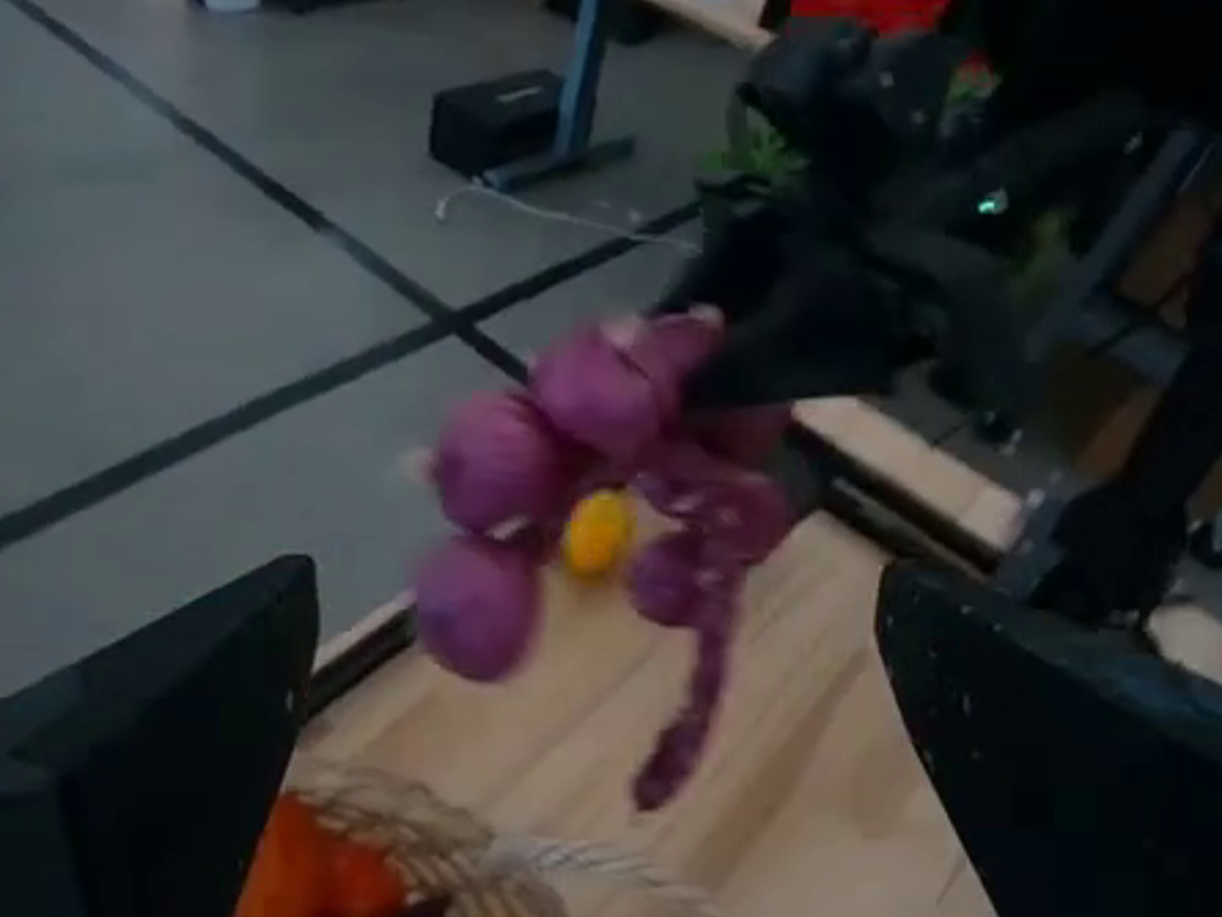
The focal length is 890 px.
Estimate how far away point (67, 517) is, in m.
1.700
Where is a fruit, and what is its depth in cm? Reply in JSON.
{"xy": [372, 893], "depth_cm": 46.8}
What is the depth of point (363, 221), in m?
2.709
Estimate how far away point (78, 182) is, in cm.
256.0
